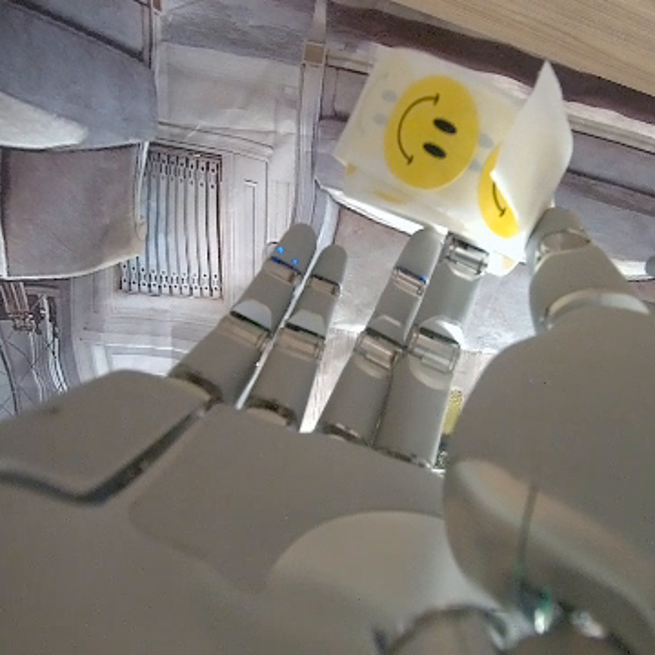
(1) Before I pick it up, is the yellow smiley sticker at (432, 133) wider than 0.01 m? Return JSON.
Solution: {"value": true}
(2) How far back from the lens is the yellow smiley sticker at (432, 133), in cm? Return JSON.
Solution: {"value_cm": 12.1}
